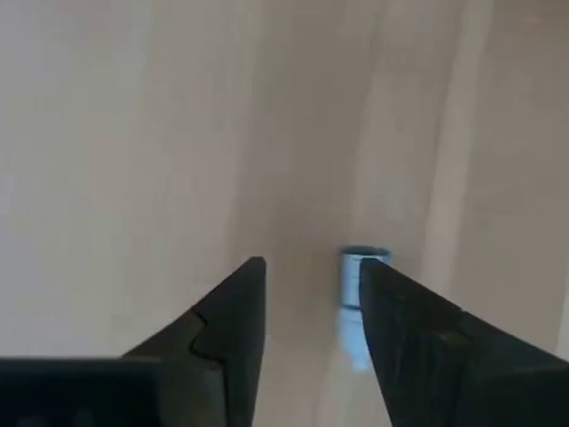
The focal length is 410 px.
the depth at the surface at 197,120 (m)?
Roughly 0.178 metres.
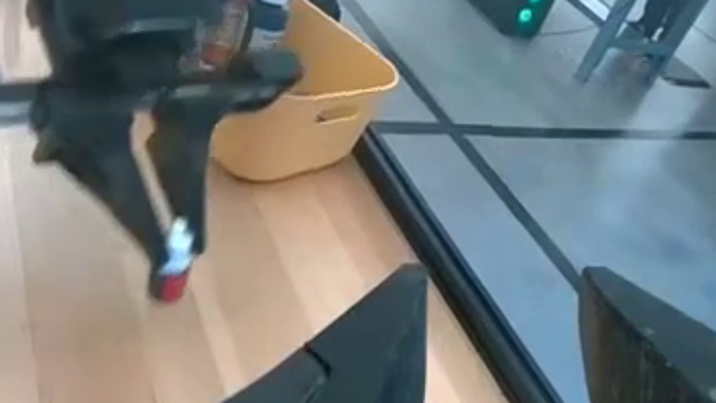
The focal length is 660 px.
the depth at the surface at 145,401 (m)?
Roughly 0.331 metres.
